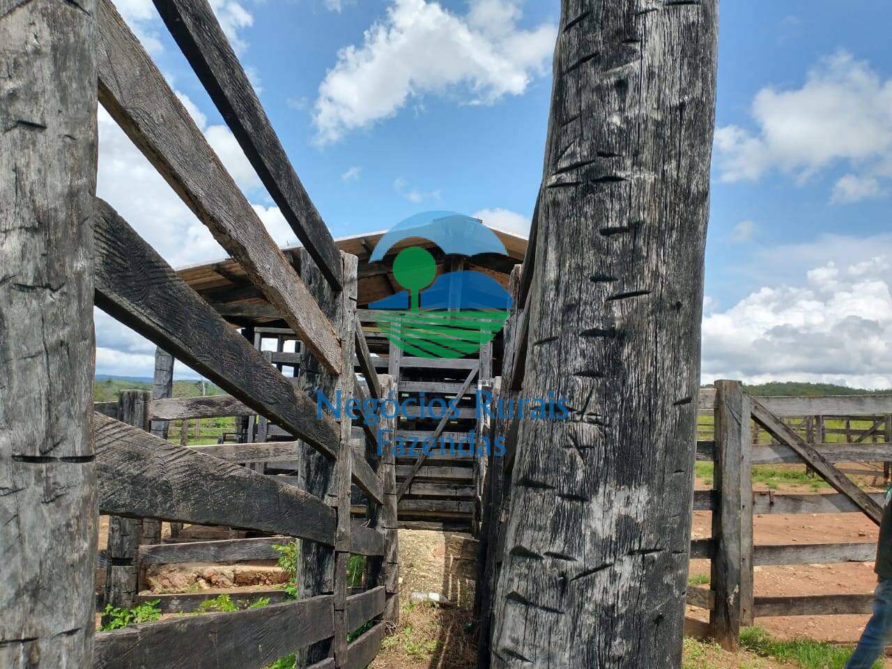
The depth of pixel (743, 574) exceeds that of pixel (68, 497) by 2.68 metres.
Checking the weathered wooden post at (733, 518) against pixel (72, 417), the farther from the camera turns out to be the weathered wooden post at (733, 518).
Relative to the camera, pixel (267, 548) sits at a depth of 5.52 metres.
